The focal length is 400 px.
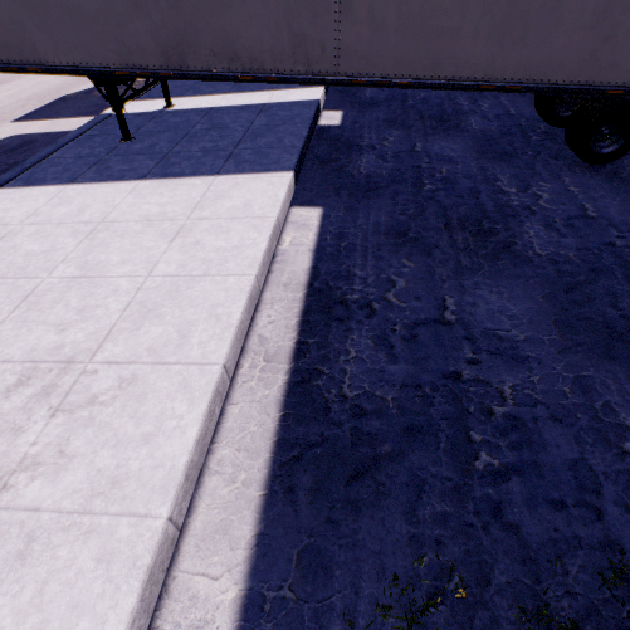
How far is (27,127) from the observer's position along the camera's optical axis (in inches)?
419

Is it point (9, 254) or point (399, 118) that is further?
point (399, 118)

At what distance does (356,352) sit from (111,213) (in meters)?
4.18

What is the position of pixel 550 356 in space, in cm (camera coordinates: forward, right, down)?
(403, 243, 42)

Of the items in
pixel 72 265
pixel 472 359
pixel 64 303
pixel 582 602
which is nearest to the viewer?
pixel 582 602

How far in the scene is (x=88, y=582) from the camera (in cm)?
240

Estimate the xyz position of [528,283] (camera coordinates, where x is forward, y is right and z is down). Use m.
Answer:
(4.88, 2.68, -0.40)

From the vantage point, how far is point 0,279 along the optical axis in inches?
192

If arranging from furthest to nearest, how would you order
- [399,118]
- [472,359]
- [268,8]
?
[399,118], [268,8], [472,359]

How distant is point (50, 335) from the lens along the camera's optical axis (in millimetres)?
4052

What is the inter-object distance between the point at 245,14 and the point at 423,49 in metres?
2.88

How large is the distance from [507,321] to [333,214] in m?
3.12

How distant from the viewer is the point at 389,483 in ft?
10.5

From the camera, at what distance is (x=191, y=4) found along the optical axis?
6.35 metres

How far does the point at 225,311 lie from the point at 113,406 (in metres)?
1.27

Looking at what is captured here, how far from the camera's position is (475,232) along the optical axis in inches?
228

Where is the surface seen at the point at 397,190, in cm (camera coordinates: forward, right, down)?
(682, 144, -215)

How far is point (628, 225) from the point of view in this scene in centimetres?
575

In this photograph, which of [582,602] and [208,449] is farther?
[208,449]

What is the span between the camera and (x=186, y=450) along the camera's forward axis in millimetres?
2946

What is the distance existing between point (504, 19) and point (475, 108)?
4236 millimetres

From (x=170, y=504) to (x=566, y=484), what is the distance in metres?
2.94

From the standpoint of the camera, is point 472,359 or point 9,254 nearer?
point 472,359
